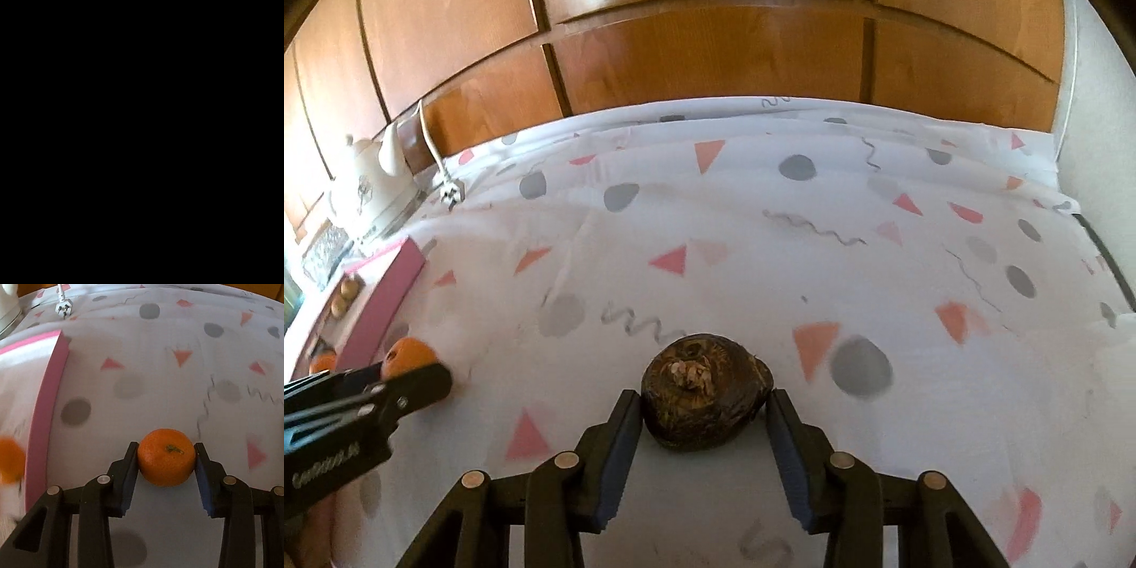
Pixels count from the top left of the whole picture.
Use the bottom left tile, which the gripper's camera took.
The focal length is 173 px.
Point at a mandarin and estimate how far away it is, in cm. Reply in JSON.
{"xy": [166, 457], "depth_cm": 9.4}
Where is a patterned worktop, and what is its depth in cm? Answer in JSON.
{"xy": [156, 363], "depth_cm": 18.6}
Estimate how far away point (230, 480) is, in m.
0.074
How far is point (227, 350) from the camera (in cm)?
21.6
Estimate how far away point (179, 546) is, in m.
0.087
